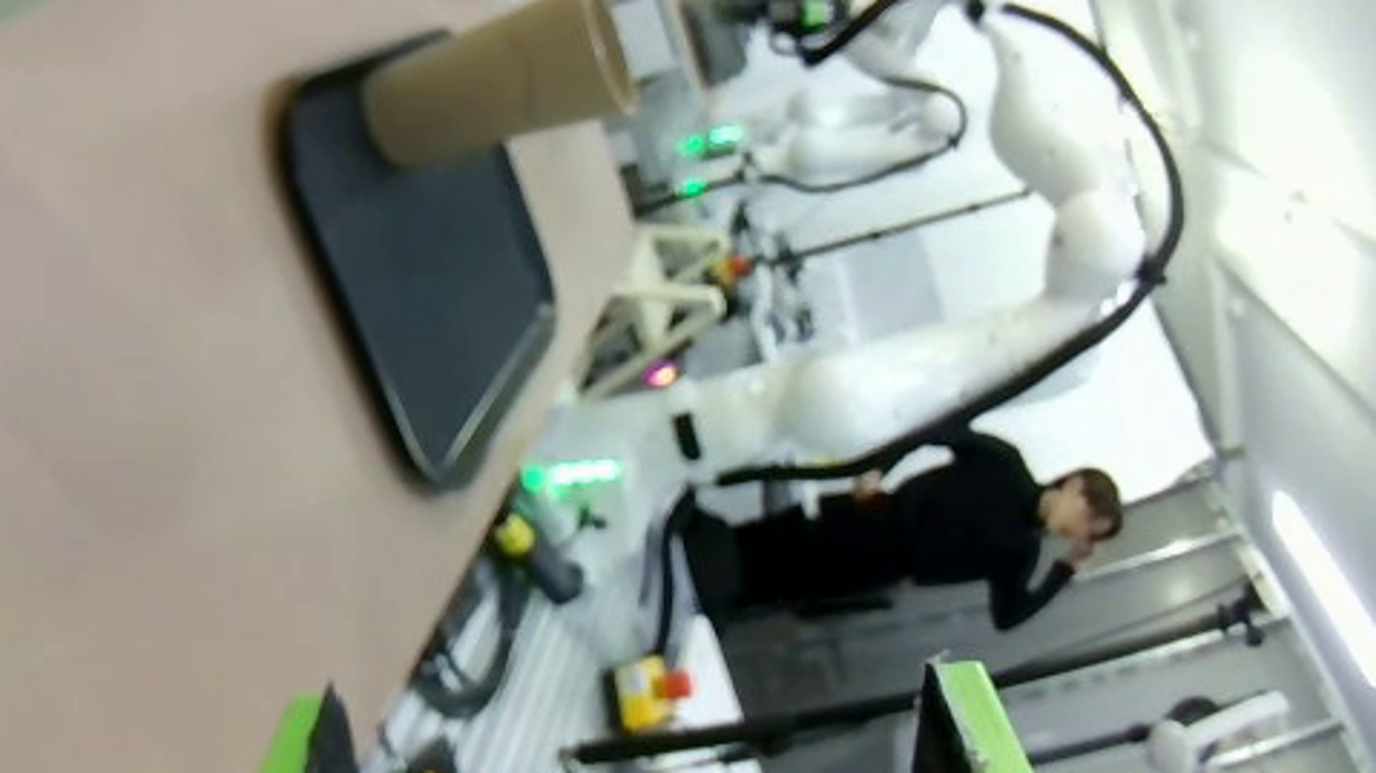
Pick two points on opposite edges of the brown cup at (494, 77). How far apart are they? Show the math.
Actual size ≈ 6.8 cm
Endpoints: (482, 26), (509, 135)
Apparent size = √((509 - 482)² + (135 - 26)²) = 112 px
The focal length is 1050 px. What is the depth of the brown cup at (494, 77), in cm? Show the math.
Distance from the camera = focal length × actual size / apparent size = 1050 × 6.8 / 112 = 63.8 cm
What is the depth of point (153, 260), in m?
0.429
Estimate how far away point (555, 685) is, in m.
1.079
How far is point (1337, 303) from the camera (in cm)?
262.2
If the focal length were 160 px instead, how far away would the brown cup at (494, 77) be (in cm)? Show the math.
Distance from the camera = focal length × actual size / apparent size = 160 × 6.8 / 112 = 9.7 cm
